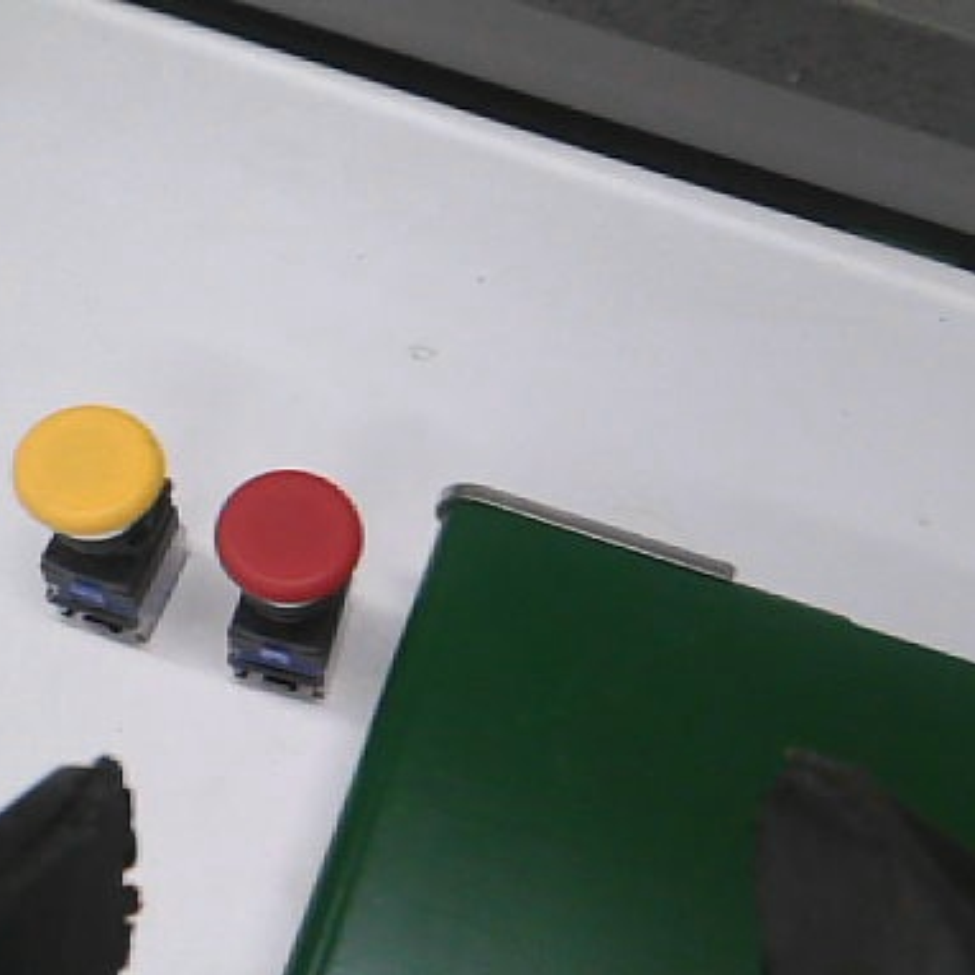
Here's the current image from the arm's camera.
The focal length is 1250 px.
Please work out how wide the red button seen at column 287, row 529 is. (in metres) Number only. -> 0.037
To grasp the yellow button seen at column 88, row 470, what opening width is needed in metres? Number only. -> 0.037
